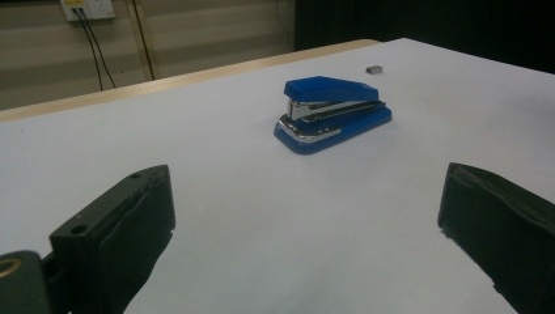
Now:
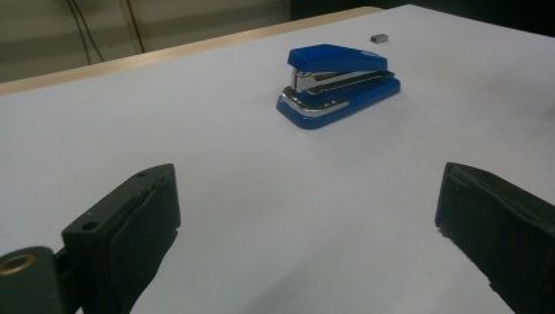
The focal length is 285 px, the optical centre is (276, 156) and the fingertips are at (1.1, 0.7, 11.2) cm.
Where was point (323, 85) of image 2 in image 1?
[317, 114]
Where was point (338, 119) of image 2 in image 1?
[331, 145]
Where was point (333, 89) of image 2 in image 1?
[326, 117]
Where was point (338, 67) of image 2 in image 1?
[331, 97]
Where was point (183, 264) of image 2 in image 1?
[176, 278]
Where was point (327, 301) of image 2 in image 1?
out of view
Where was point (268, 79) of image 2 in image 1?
[268, 107]
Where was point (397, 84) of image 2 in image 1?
[388, 113]
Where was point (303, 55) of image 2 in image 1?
[297, 86]
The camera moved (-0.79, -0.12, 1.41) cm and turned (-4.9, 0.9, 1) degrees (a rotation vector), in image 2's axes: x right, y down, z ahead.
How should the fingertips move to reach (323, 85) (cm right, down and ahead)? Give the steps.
In image 1: (317, 114)
Lens distortion: small
With the camera's turn undone = (317, 114) rotated by (4.9, -0.9, -1) degrees = (312, 88)
Parallax in x = 312 - 323 = -11 px
Pixels from centre = 312 - 276 = 36 px
Depth = (focal length * move right - pixels from centre * move ahead) / parallax = (285 * (-0.79) - 36 * 1.41) / (-11) = (-225.15 - 50.76) / (-11) = -275.91 / (-11) = 25.1 cm
Right of the camera = (x - centre x) * depth / focal length = (323 - 276) * 25.1 / 285 = 4.1 cm
Down from the camera = (y - centre y) * depth / focal length = (85 - 156) * 25.1 / 285 = -6.3 cm
From the fingertips = (right, down, depth) - fingertips = (4.1, -6.3, 25.1) - (1.1, 0.7, 11.2) = (3.0, -7.0, 13.9) cm
Between the fingers? no
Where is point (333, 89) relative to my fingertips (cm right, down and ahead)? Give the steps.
In image 1: (326, 117)
Lens distortion: small, but there's too little parallax to triangulate reliably
Depth by eye ≈ 26.2 cm
Right of the camera = (x - centre x) * depth / focal length = (333 - 276) * 26.2 / 285 = 5.2 cm
Down from the camera = (y - centre y) * depth / focal length = (89 - 156) * 26.2 / 285 = -6.2 cm
From the fingertips = (right, down, depth) - fingertips = (5.2, -6.2, 26.2) - (1.1, 0.7, 11.2) = (4.1, -6.9, 15.0) cm
Between the fingers? no
